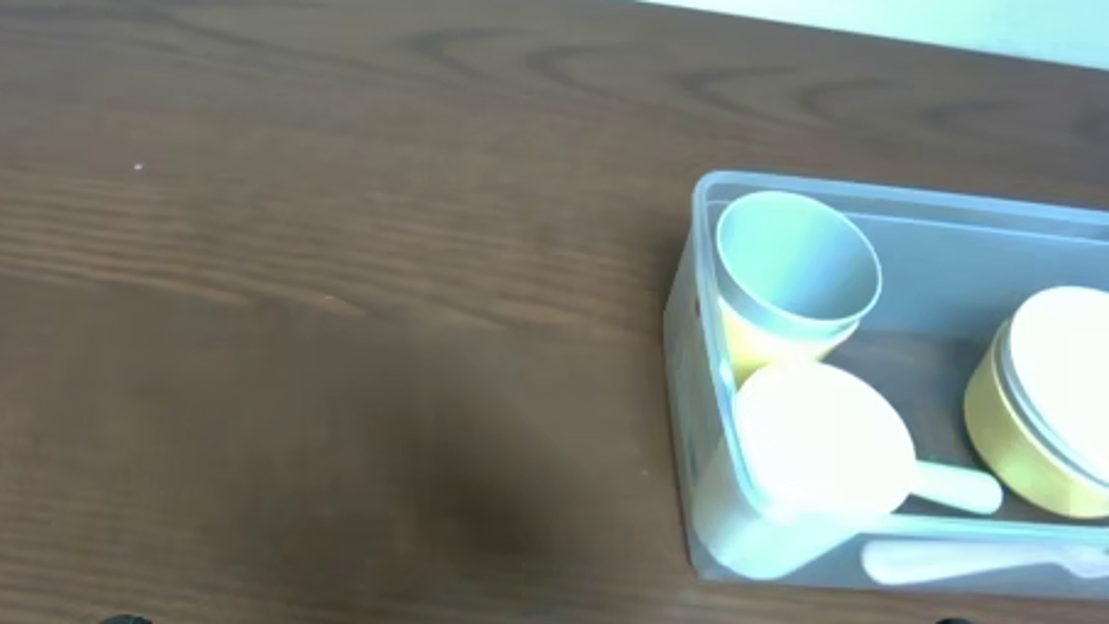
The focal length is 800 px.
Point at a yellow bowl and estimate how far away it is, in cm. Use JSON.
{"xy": [1024, 463], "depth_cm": 39.0}
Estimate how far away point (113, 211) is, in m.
0.44
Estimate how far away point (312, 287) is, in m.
0.43
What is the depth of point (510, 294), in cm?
45.2
